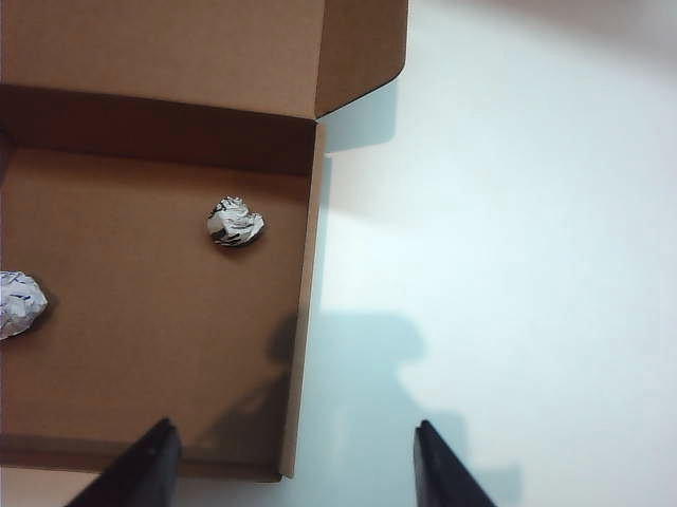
**Question:** If the gripper were to line up with the whitish paper ball located at (24,301), would it shift left or right?
**Answer:** left

**Question:** What is the lateral distance, with direction, from the gripper tips to the paper box located at (149,110)?
**Answer:** 10.6 centimeters to the left

**Question:** If the hand keeps moving straight where it points, how far until the fingertips are level with the whitish paper ball located at (24,301)?
**Answer:** 14.2 centimeters

**Question:** In the picture from the camera on the wrist, what's the up/down difference between the paper box located at (149,110) and the gripper's direction line?
**Answer:** 0.7 centimeters up

**Question:** what depth is the paper box located at (149,110) at
**Answer:** 27.5 centimeters

